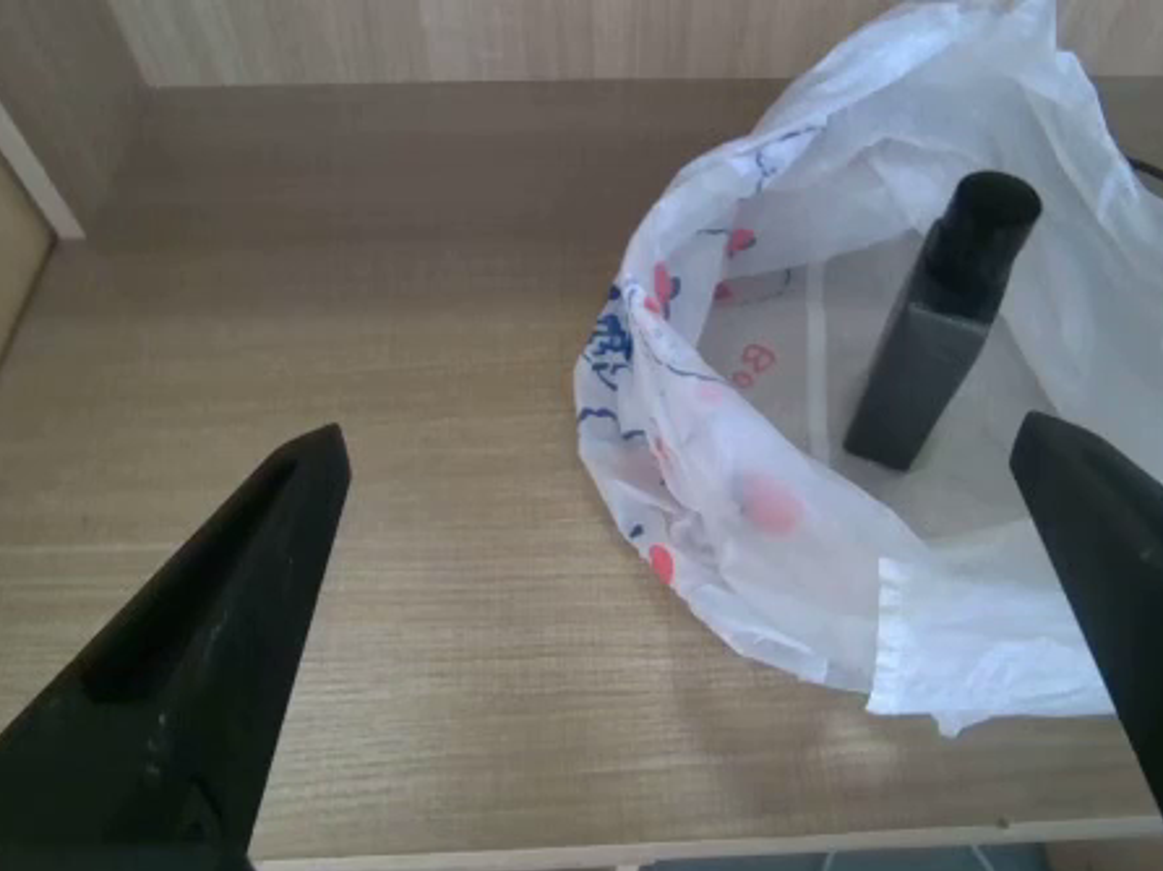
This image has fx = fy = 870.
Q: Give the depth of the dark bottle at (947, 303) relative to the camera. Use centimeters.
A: ~31.1 centimetres.
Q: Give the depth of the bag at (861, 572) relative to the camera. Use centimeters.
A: ~27.7 centimetres.
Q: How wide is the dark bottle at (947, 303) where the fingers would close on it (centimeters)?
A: ~3.3 centimetres.
